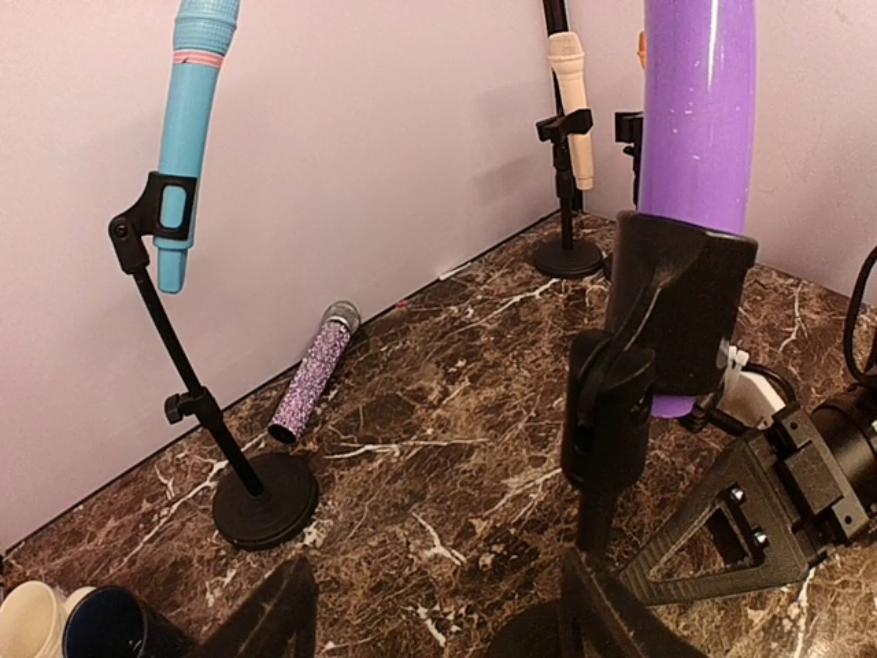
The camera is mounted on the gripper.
Which way, up or down in the image, would the small tripod at [263, 501] have to slide to end up at the microphone at [206, 23]?
up
If the small tripod at [263, 501] is the reference, is the microphone at [206, 23] farther from the camera or closer?
closer
Which side should the gripper move toward to decrease its distance from the microphone at [206, 23]?
left
Would the fingers be to the right of the small tripod at [263, 501] in this picture? (yes/no)
yes
